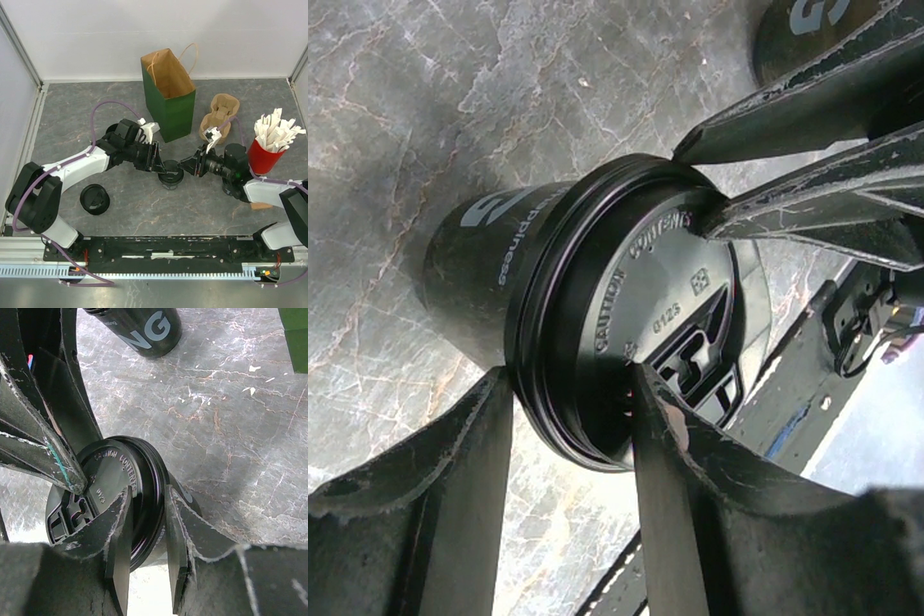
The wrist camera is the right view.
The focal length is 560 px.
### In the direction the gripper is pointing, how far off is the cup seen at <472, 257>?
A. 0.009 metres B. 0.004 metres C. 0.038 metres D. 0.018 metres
C

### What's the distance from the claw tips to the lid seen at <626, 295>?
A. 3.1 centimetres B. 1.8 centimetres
A

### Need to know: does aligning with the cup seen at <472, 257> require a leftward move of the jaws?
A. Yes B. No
A

